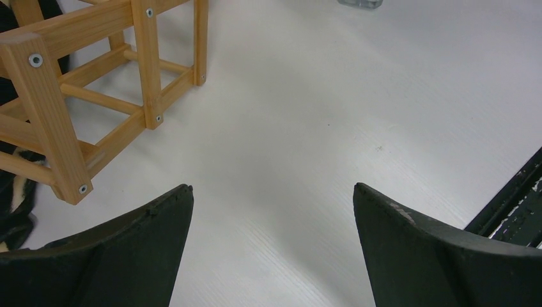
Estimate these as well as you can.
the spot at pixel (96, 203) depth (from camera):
36.9 cm
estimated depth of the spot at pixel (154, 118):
28.2 cm
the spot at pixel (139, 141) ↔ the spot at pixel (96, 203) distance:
10.2 cm
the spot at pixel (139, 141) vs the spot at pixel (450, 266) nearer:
The spot at pixel (450, 266)
